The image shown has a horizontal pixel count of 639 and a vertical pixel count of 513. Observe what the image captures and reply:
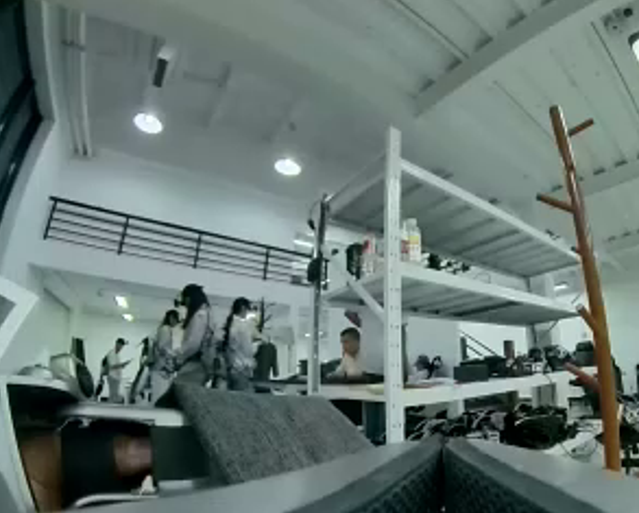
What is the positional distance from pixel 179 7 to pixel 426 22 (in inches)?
54.70

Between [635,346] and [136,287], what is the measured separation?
801.2 centimetres

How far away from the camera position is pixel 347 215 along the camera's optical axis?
5.315 ft

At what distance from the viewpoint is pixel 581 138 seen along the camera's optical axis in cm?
202.2

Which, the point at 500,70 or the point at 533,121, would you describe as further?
the point at 533,121

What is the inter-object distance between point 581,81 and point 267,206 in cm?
491.6

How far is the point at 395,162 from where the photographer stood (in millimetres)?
1154

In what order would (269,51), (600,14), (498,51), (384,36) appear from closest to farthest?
(600,14) → (498,51) → (384,36) → (269,51)

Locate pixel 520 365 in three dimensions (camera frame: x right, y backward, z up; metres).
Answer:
(1.018, -1.444, -0.587)

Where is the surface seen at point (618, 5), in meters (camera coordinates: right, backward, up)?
(1.248, -0.894, 1.242)

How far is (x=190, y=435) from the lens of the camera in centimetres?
11.9

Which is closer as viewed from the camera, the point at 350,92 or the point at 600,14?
the point at 600,14

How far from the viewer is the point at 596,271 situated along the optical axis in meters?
0.495

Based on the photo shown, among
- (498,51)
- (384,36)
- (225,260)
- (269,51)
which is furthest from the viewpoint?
(225,260)

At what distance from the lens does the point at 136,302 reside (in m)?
5.307

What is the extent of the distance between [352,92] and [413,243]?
4.958 ft

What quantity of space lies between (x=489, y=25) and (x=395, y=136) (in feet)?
3.487

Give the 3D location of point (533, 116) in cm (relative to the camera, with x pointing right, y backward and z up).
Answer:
(149.8, -197.9, 108.4)

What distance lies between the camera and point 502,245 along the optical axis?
1800 mm

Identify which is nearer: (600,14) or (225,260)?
(600,14)

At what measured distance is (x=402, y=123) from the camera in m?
2.210

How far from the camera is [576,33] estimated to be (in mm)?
1291

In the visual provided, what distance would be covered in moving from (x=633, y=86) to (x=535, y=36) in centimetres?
101.8
